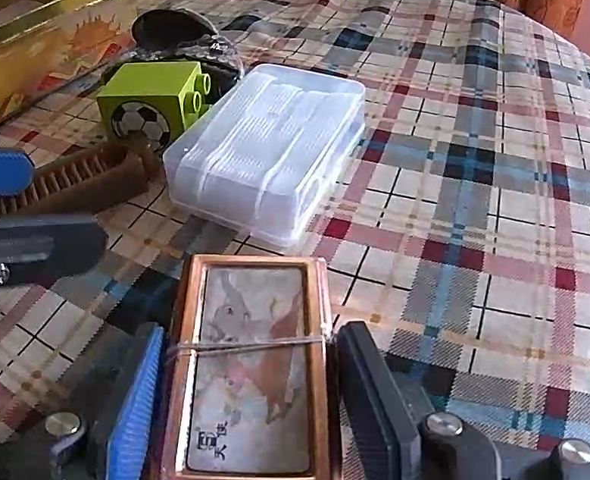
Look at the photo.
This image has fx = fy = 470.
Which of the surface at column 286, row 320 and the surface at column 491, row 70 is at the front, depth-wise? surface at column 286, row 320
Which of the surface at column 428, row 310 and the surface at column 227, row 101 is at the front, depth-wise? surface at column 428, row 310
Which of the surface at column 447, row 461 and the surface at column 477, row 362 is at the front, depth-wise? surface at column 447, row 461
How far is the surface at column 428, row 310 away from the surface at column 477, row 362 (inches)? Number only. 0.9
Tell me how far into the scene the surface at column 288, row 55 sits, measured from the camera. Answer in inches. Number only. 10.1
